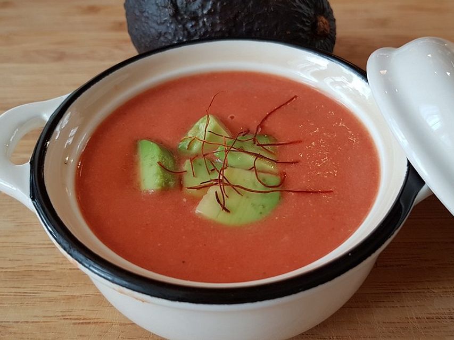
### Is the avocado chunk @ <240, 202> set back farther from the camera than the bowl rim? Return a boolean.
True

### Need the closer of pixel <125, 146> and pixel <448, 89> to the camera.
Pixel <448, 89>

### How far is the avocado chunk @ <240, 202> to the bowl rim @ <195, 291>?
63 mm

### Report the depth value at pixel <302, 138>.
350 mm

